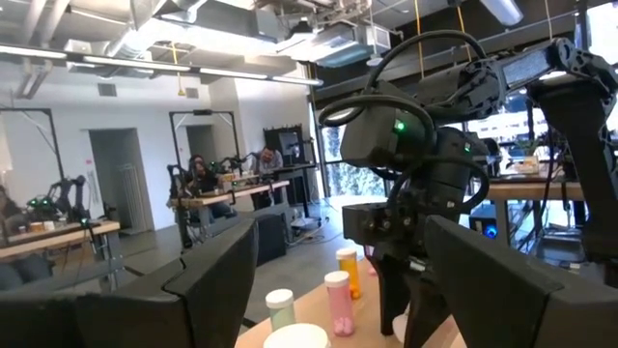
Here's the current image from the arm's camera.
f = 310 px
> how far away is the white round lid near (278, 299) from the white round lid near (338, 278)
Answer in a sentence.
A string stretched from the white round lid near (338, 278) to the white round lid near (278, 299) would measure 2.7 inches.
